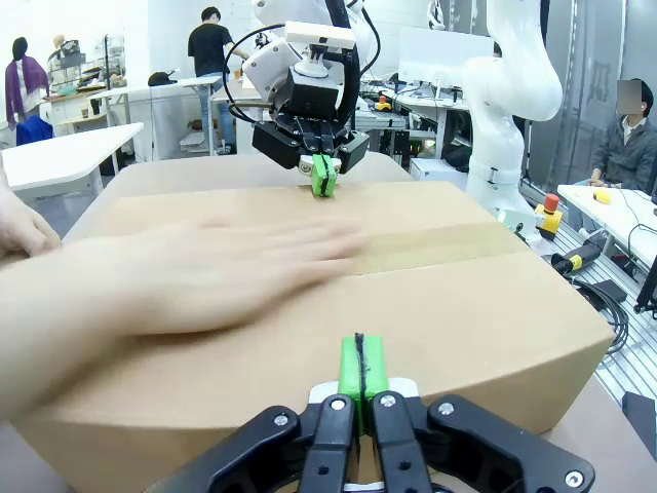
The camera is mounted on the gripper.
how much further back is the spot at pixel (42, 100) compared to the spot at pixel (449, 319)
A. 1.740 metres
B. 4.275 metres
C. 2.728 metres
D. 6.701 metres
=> C
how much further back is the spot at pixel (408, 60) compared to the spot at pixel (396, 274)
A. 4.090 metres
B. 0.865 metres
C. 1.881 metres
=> C
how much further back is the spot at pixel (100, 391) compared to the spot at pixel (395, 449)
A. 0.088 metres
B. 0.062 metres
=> B
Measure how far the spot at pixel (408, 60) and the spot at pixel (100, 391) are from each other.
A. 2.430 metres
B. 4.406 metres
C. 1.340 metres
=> A
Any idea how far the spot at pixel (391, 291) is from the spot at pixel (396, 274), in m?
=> 0.017 metres
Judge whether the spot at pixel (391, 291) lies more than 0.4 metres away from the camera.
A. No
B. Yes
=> A
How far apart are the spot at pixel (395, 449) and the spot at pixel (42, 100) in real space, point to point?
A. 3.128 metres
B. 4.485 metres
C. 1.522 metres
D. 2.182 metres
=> B
